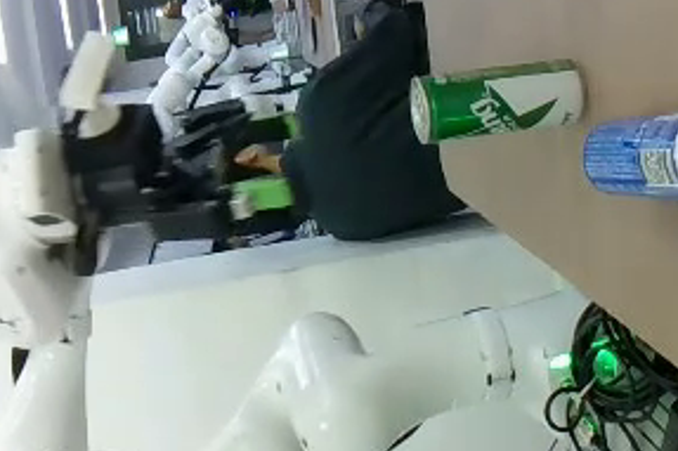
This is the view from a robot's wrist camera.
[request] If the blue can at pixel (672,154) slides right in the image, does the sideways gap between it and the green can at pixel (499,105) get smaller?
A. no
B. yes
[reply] A.
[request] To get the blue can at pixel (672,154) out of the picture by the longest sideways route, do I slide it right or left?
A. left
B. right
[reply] A.
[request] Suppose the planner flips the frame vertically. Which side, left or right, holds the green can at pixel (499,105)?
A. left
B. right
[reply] B.
